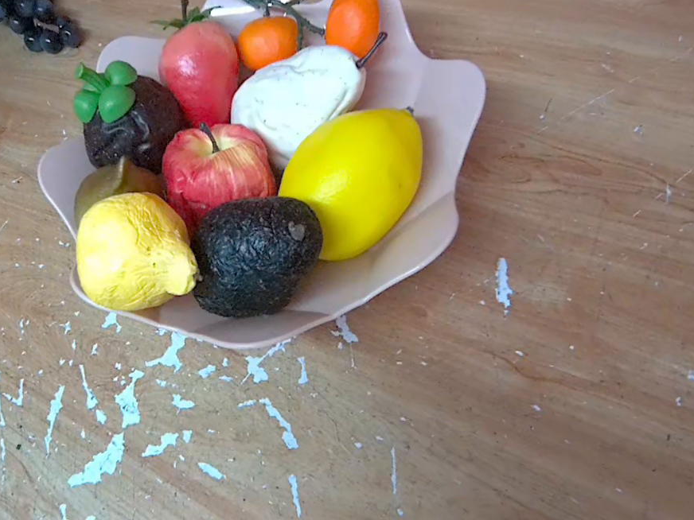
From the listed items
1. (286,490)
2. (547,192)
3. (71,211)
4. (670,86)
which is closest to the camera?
(286,490)

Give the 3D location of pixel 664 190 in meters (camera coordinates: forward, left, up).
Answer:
(0.348, -0.171, 0.036)

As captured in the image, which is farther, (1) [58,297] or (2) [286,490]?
(1) [58,297]

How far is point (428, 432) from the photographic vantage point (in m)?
0.29

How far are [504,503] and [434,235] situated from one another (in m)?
0.12

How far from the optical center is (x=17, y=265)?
1.136 feet

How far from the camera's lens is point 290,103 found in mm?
309

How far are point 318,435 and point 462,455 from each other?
0.235 feet

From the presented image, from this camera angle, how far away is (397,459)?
0.28 meters

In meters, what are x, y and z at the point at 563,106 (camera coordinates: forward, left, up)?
(0.381, -0.131, 0.091)

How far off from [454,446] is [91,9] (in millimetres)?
466

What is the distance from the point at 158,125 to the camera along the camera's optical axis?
0.986ft

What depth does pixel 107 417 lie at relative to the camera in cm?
29.4

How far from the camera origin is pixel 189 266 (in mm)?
233

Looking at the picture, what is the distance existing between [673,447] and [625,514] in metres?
0.04

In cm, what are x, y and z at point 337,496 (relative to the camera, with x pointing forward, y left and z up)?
(27.4, 0.7, -11.2)

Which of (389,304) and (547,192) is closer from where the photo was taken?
(389,304)

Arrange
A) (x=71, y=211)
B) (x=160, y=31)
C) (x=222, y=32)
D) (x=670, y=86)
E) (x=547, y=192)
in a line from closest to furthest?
(x=71, y=211), (x=222, y=32), (x=547, y=192), (x=670, y=86), (x=160, y=31)

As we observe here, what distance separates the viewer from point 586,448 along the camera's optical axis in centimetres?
28.4

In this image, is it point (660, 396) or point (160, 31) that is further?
point (160, 31)

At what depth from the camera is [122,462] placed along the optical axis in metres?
0.28

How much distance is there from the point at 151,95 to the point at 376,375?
19.9 cm

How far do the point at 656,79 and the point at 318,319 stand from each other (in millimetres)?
272
